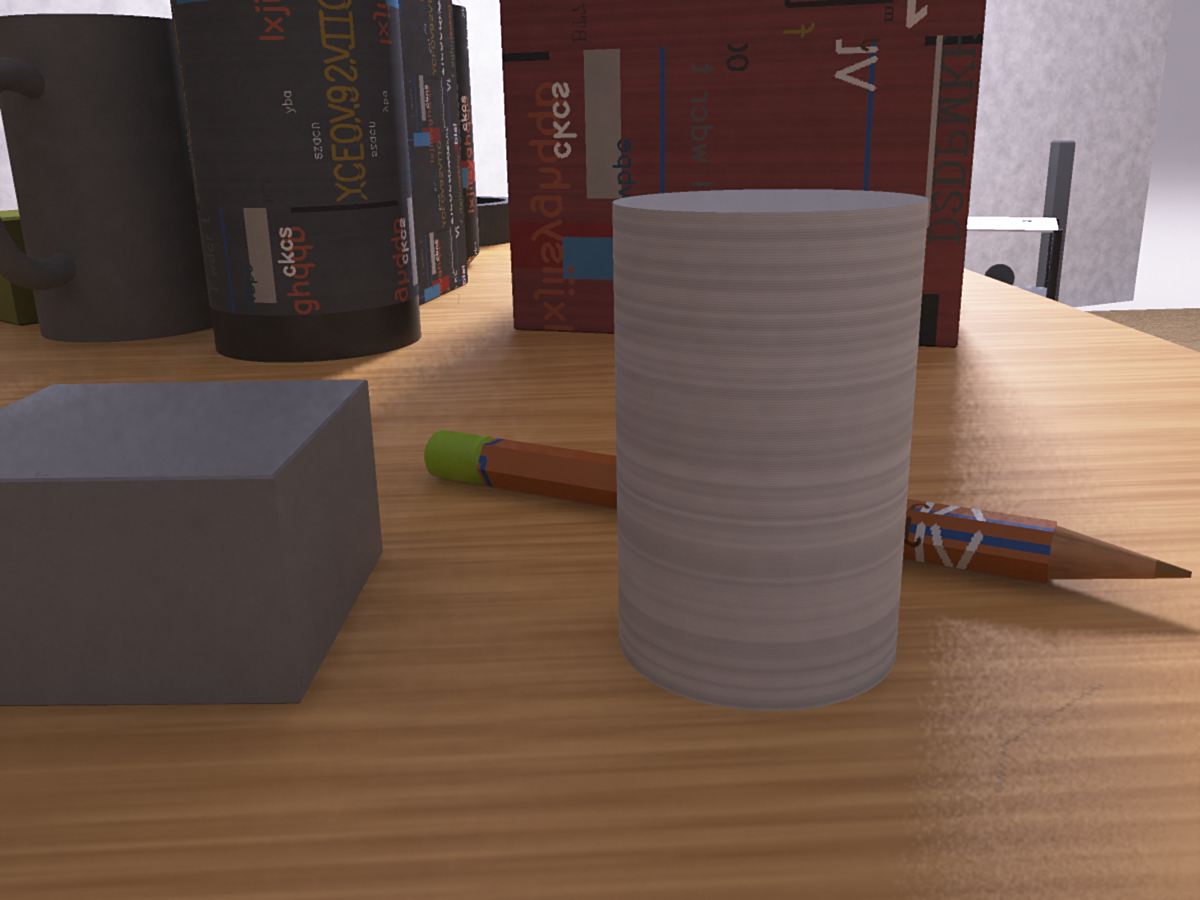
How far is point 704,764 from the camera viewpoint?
12.1 cm

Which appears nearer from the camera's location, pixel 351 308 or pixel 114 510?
pixel 114 510

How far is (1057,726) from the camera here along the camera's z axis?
0.416 feet

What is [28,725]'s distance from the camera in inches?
5.17

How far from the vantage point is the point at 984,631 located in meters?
0.15

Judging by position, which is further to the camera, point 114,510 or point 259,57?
point 259,57

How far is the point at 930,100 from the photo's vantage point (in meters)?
0.31

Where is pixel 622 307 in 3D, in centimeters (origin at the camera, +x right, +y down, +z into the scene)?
(0.3, -1.8, 12.9)

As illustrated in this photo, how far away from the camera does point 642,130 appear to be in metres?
0.34

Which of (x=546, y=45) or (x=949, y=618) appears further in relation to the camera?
(x=546, y=45)

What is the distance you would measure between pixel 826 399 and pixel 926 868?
50mm

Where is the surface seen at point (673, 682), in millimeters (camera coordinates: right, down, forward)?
(9, 30, 135)

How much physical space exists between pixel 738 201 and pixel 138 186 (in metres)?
0.29

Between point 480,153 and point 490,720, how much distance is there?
381.3 centimetres

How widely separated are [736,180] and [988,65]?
478.0 centimetres

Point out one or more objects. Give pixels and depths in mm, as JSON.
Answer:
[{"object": "cylinder", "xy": [764, 438], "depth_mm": 121}]

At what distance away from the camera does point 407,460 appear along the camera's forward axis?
232 millimetres

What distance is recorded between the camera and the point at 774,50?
32.2 centimetres
